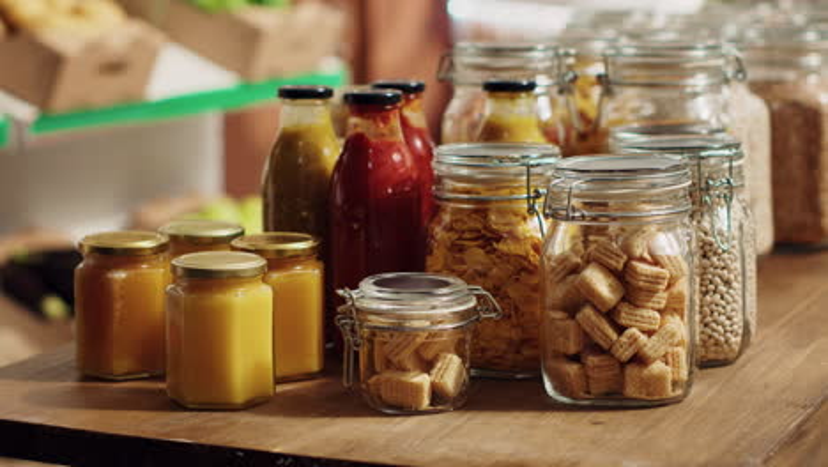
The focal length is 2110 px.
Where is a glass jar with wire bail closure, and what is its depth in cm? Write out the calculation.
Position in the image: (618, 282)
Edges: (616, 405), (621, 156)
Size in the image = sqrt((621 - 616)^2 + (405 - 156)^2) = 249 px
True size: about 17.5 cm
Distance = focal length * true size / size in the image = 2110 * 17.5 / 249 = 148.3 cm
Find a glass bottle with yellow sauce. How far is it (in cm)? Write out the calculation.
Position in the image: (301, 163)
Edges: (292, 230), (310, 87)
Size in the image = sqrt((310 - 292)^2 + (230 - 87)^2) = 144 px
True size: about 11.3 cm
Distance = focal length * true size / size in the image = 2110 * 11.3 / 144 = 165.6 cm
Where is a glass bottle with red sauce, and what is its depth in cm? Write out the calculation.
Position in the image: (374, 195)
Edges: (329, 324), (377, 91)
Size in the image = sqrt((377 - 329)^2 + (324 - 91)^2) = 238 px
True size: about 18.1 cm
Distance = focal length * true size / size in the image = 2110 * 18.1 / 238 = 160.5 cm
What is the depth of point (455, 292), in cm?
148.1
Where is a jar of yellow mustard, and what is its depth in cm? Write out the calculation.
Position in the image: (218, 331)
Edges: (218, 252), (220, 407)
Size in the image = sqrt((220 - 218)^2 + (407 - 252)^2) = 155 px
True size: about 10.9 cm
Distance = focal length * true size / size in the image = 2110 * 10.9 / 155 = 148.4 cm
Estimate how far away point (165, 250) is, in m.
1.583
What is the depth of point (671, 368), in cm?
148.5
